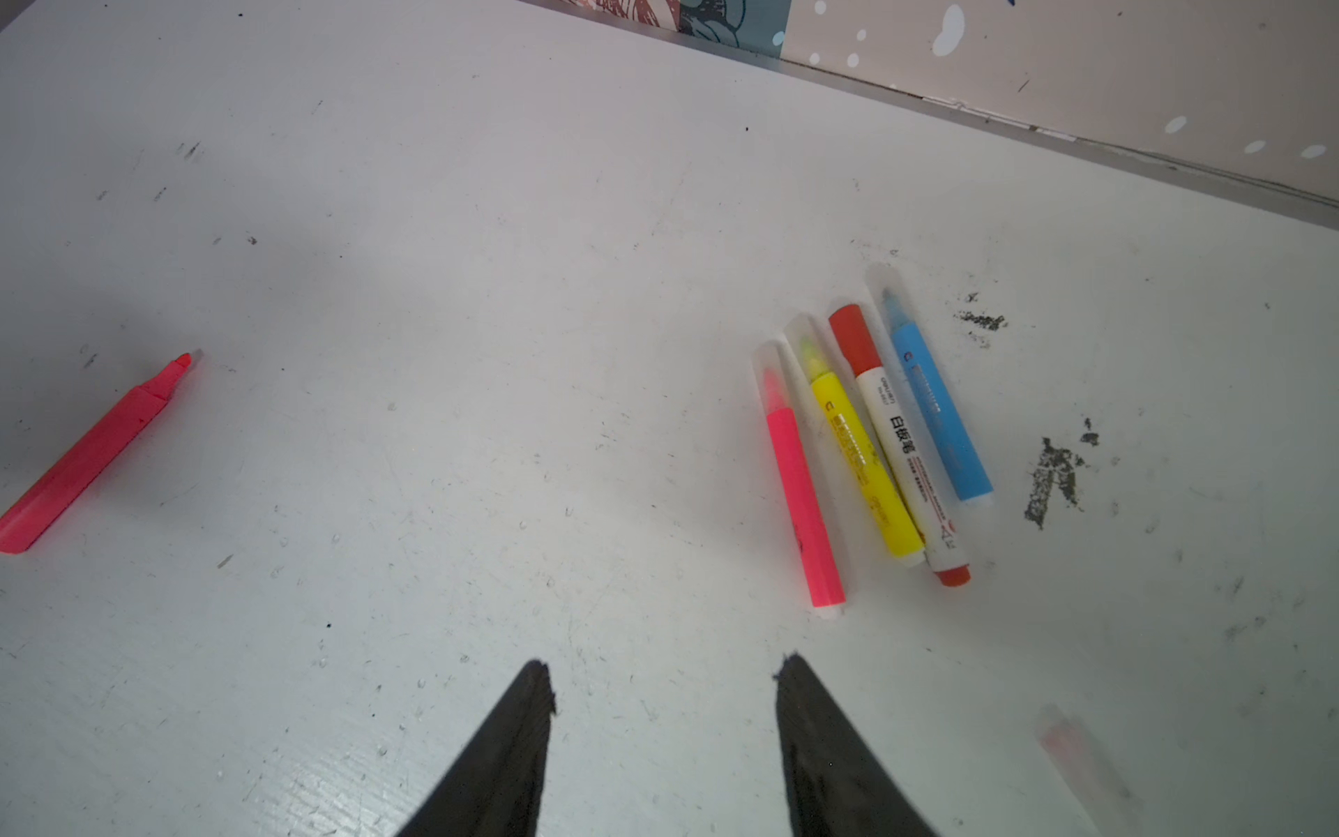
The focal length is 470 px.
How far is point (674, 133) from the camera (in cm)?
32.9
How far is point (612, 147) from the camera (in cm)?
32.5
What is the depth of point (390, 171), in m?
0.322
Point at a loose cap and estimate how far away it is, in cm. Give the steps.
Pixel: (1079, 754)
Edges: (1067, 787), (1110, 760)
Apparent span = √((1110 − 1067)² + (787 − 760)²) = 51 px
True span ≈ 2.3 cm
Depth = focal length × true span ÷ apparent span = 470 × 2.3 ÷ 51 = 21.2 cm
